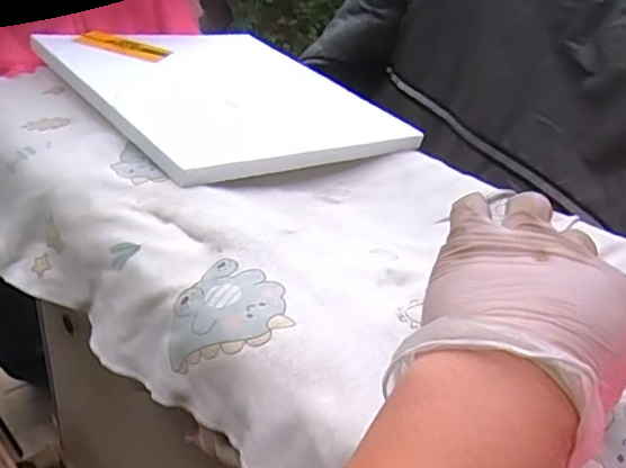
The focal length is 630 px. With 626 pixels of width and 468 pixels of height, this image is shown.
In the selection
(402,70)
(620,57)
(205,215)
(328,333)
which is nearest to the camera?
(328,333)

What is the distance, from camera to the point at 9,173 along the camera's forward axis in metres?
0.482

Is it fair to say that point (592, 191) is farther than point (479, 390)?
Yes

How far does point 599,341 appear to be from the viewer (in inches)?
8.80

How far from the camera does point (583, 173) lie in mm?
735

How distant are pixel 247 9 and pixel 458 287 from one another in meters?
2.585

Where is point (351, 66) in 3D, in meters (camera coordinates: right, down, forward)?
(0.061, -0.263, 0.983)

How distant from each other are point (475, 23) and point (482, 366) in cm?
71.7

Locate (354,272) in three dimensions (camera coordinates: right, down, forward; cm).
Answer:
(2.5, 2.3, 37.3)

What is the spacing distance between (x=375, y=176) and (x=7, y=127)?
313 millimetres

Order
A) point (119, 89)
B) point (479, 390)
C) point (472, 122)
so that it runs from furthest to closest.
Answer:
point (472, 122) → point (119, 89) → point (479, 390)

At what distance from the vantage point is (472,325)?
0.212 m

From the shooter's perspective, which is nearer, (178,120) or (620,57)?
(178,120)

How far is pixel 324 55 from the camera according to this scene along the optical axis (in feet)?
3.228

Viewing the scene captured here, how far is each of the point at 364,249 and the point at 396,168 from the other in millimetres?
169

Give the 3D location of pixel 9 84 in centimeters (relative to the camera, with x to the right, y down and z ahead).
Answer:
(-28.5, -14.0, 58.8)

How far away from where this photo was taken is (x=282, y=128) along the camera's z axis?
0.535 metres

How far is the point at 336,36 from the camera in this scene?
977 millimetres

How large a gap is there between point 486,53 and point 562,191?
209mm

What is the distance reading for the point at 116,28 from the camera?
26.82 inches

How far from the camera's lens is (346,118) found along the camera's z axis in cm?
58.4

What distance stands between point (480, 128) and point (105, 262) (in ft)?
1.931

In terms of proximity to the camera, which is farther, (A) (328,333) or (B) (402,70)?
(B) (402,70)
